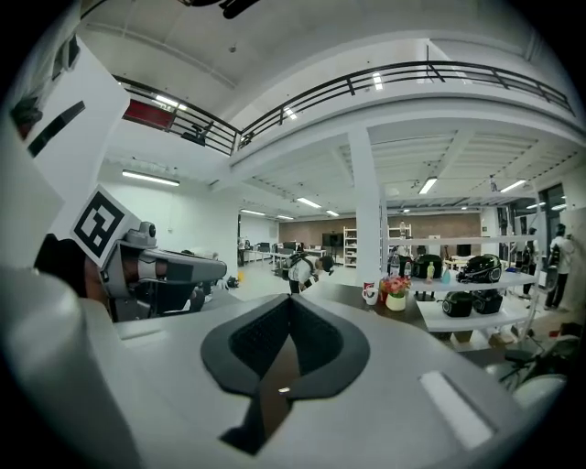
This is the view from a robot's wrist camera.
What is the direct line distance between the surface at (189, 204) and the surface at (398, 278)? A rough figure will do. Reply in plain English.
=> approx 389 cm
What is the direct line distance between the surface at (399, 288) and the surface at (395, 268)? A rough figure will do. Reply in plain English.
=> approx 64 cm
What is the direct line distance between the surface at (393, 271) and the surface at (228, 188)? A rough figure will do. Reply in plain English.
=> approx 415 cm
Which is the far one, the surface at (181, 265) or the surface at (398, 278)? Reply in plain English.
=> The surface at (398, 278) is more distant.
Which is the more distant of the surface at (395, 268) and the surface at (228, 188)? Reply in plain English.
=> The surface at (228, 188), it's more distant.
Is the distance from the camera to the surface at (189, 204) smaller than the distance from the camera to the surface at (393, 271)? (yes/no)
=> No.
